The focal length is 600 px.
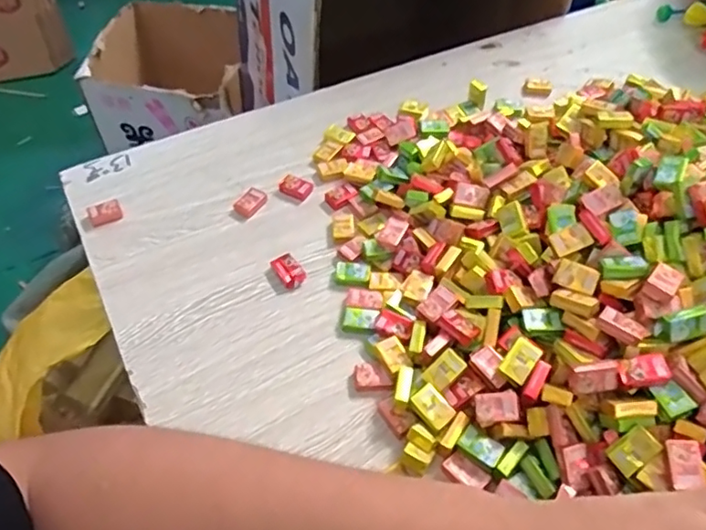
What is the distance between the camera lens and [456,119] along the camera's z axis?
57.6cm

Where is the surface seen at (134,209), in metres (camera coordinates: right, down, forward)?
(-0.188, -0.048, 0.518)

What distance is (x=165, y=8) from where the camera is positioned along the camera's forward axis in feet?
4.512

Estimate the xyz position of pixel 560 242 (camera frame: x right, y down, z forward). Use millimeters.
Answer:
(139, -15, 401)

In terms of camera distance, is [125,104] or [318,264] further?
[125,104]

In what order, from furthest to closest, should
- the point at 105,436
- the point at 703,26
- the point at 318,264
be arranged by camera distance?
the point at 703,26 > the point at 318,264 > the point at 105,436

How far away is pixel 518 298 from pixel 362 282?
0.395 feet

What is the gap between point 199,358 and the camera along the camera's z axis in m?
0.422

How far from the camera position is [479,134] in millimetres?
559

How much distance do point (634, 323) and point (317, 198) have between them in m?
0.277

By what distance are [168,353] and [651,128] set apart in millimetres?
400

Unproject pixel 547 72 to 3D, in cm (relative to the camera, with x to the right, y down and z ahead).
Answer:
(20.9, -20.6, 64.4)

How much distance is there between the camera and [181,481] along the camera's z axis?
28.2 centimetres

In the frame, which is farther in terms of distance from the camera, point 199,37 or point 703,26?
point 199,37

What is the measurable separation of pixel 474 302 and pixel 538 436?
0.315 feet

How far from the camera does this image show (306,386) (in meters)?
0.407

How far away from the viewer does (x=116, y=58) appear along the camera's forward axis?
1316 millimetres

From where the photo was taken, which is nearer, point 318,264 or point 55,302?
point 318,264

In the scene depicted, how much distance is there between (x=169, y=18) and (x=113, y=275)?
3.678ft

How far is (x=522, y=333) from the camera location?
1.253 ft

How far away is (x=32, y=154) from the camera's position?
150.8 cm

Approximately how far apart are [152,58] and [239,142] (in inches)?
41.36

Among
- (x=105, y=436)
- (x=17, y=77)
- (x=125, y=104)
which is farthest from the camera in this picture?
(x=17, y=77)
